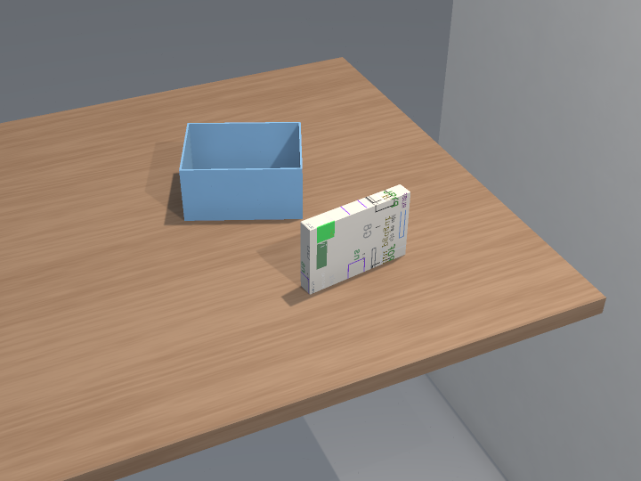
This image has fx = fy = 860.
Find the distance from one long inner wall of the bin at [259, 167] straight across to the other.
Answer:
12.3 cm
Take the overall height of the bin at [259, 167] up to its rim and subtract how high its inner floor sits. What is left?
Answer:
8.0 cm
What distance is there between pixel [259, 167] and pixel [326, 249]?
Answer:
29.6 cm
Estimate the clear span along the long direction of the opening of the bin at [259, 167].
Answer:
16.0 cm
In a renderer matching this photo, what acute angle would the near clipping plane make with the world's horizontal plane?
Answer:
53 degrees
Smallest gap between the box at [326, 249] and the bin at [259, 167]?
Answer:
12.2 cm
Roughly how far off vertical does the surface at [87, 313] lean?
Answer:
90 degrees
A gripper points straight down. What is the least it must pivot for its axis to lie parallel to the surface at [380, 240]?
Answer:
0 degrees
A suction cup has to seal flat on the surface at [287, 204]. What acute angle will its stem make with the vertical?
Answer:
90 degrees
